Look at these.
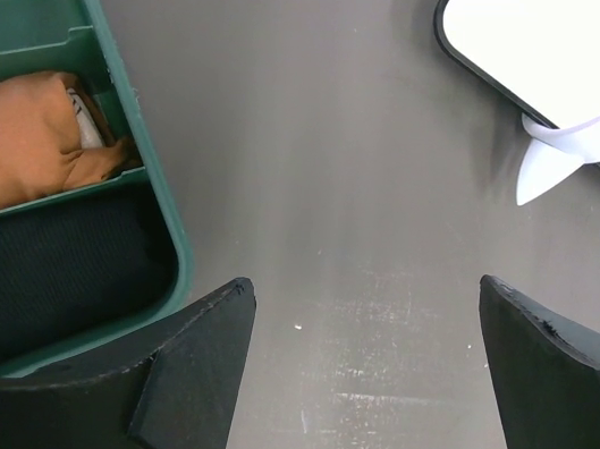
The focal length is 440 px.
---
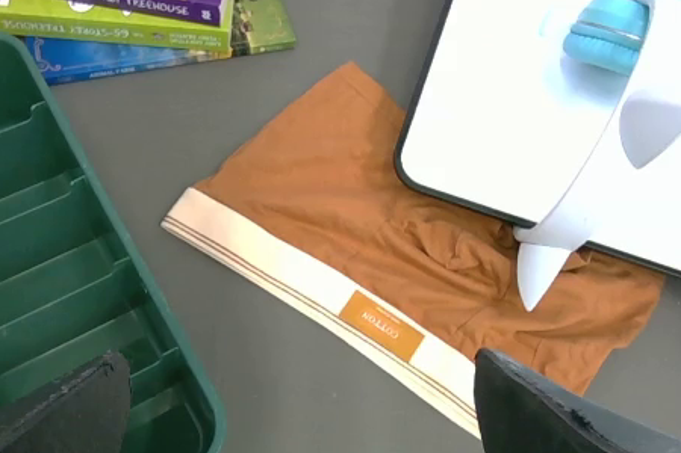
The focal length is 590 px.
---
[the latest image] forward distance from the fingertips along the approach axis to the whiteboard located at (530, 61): 326 mm
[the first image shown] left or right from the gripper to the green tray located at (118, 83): left
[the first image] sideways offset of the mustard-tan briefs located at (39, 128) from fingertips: left: 130 mm
